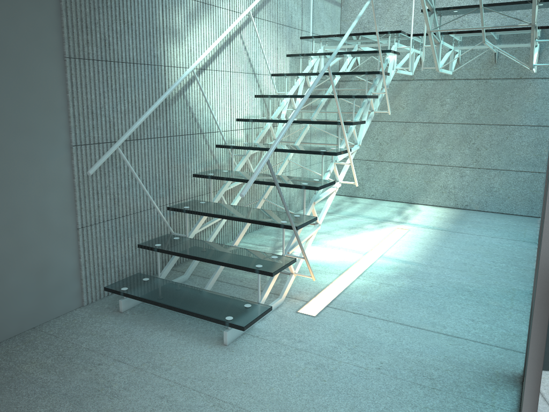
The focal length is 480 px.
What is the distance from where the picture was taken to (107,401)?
1648 mm

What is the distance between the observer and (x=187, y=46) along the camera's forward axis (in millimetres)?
2879

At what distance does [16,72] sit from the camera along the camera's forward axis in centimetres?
199

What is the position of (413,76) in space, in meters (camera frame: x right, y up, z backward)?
(1.34, 1.09, -4.57)

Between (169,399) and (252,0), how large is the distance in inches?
108

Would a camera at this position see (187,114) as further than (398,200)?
No

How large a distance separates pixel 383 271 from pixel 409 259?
0.31 metres

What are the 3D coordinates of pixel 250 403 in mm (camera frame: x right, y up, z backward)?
(-84, -739, -1640)

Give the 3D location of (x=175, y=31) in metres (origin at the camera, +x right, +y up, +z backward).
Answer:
(-0.58, 0.92, -2.76)

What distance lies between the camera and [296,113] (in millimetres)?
2104

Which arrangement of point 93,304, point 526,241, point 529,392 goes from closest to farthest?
point 529,392 < point 93,304 < point 526,241

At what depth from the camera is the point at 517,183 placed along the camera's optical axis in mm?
4276

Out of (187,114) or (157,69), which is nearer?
(157,69)

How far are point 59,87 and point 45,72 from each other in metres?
0.09

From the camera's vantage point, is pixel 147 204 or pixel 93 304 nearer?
pixel 93 304

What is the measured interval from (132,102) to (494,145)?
129 inches

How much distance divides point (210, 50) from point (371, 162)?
2513 millimetres

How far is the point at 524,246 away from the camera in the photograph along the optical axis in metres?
3.41

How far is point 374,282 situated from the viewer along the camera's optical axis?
107 inches

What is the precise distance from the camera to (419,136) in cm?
463

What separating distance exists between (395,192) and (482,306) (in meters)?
2.49

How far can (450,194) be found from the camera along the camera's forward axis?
15.0ft

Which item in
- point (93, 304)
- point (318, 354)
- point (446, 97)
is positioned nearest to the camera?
point (318, 354)
